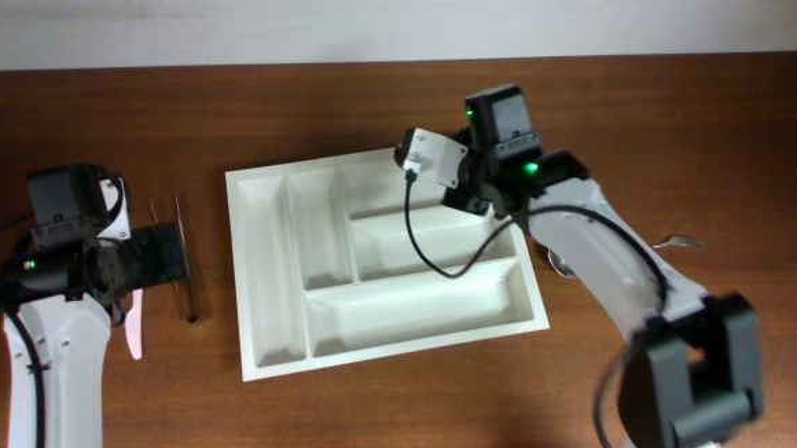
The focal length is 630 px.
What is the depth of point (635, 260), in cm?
51.3
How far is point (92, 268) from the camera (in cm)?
51.3
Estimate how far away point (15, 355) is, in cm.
46.2
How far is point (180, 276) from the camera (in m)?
0.713
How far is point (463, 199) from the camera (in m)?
0.779
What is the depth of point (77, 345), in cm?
46.7
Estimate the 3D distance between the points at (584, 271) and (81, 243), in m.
0.427
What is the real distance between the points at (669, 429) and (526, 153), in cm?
30.9
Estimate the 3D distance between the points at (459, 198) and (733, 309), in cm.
37.1
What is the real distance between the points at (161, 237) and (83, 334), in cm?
25.3
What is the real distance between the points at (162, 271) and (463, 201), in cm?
36.3
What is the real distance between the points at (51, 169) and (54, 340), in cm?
17.2
